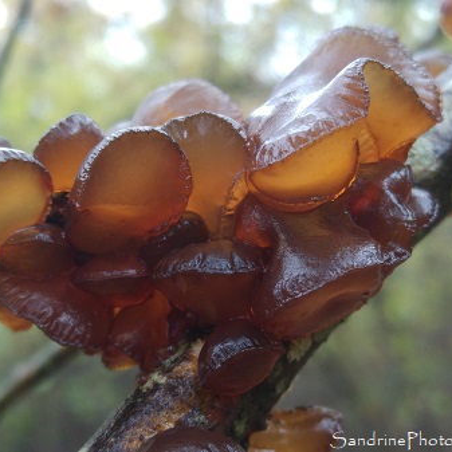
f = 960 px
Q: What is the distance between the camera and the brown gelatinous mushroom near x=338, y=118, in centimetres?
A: 12 cm.
